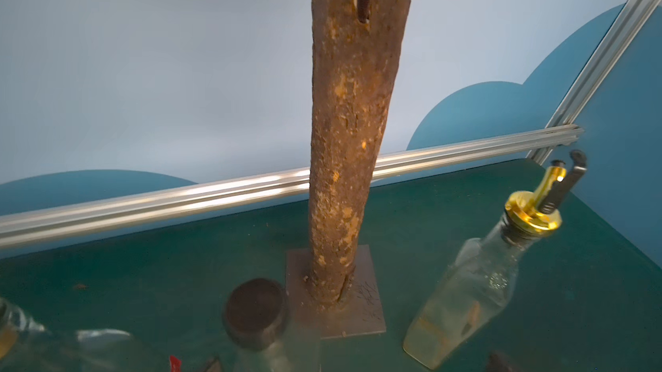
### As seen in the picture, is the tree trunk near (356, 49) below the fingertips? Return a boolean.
False.

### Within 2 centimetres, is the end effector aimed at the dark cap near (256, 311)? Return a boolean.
False

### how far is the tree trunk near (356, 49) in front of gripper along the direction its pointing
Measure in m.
Approx. 0.101 metres.

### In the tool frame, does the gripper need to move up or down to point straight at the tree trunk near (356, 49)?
Up.

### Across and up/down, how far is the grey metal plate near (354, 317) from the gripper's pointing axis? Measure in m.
0.002 metres right; 0.216 metres down.

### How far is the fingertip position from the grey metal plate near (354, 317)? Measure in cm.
Approx. 30.2 centimetres.

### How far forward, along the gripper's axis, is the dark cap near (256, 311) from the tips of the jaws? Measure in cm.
Approx. 2.1 centimetres.

